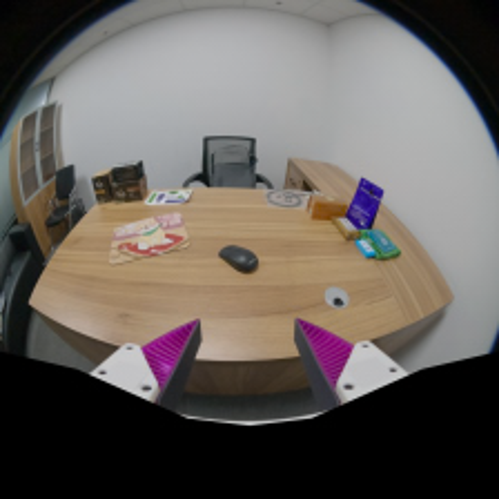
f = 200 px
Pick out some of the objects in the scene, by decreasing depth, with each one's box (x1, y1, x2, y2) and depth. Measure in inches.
black office chair: [183, 136, 274, 189], 52.4 in
white booklet: [145, 189, 192, 205], 31.1 in
brown cardboard box: [111, 176, 147, 203], 27.5 in
tan small box: [307, 194, 348, 221], 27.1 in
brown cardboard box: [91, 169, 114, 203], 26.6 in
purple package: [345, 178, 383, 229], 25.9 in
tan small box: [332, 216, 361, 241], 24.6 in
blue small packet: [354, 238, 376, 258], 23.3 in
green snack package: [361, 229, 401, 258], 22.3 in
cartoon placemat: [109, 212, 189, 265], 22.2 in
black computer mouse: [218, 245, 258, 274], 18.7 in

